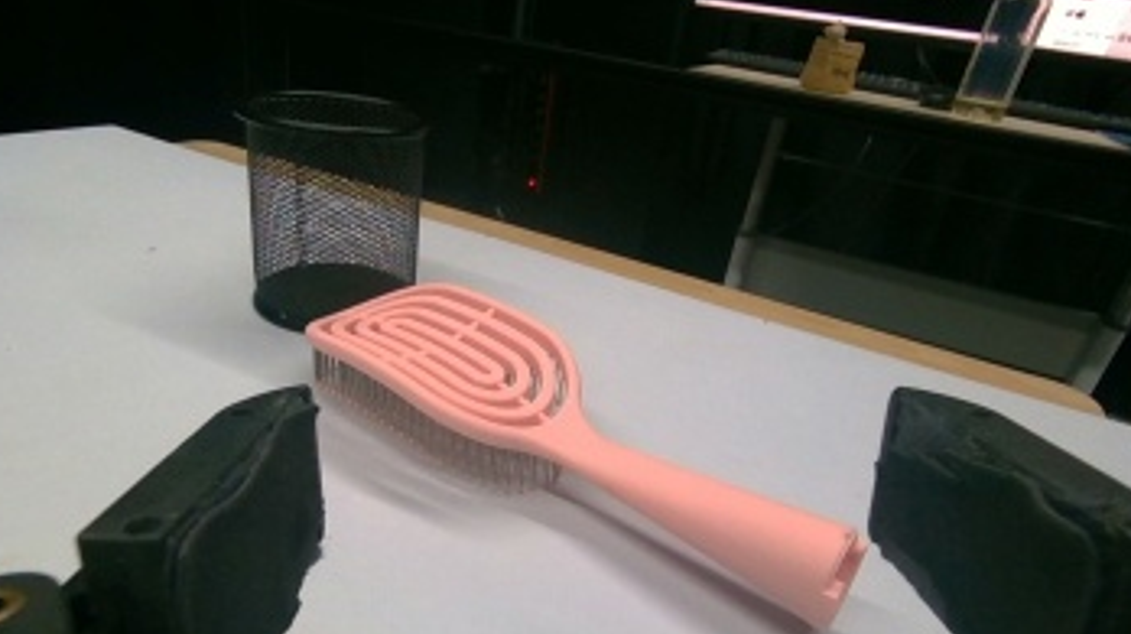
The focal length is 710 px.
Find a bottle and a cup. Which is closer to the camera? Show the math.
Bottle: at (1002, 40), depth ~ 109.8 cm
Cup: at (336, 141), depth ~ 29.7 cm
Compare the depths: 29.7 < 109.8
Closer to the camera: cup
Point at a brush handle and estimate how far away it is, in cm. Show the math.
Position in the image: (788, 547)
Opposite edges: (564, 467), (850, 583)
Size in pixels = sqrt((850 - 564)**2 + (583 - 467)**2) = 309 px
True size ~ 9.2 cm
Depth = focal length * true size / size in pixels = 710 * 9.2 / 309 = 21.1 cm
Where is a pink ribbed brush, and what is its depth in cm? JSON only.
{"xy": [433, 356], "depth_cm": 26.6}
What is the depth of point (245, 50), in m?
1.409
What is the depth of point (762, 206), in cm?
167.0
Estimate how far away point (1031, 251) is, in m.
1.485
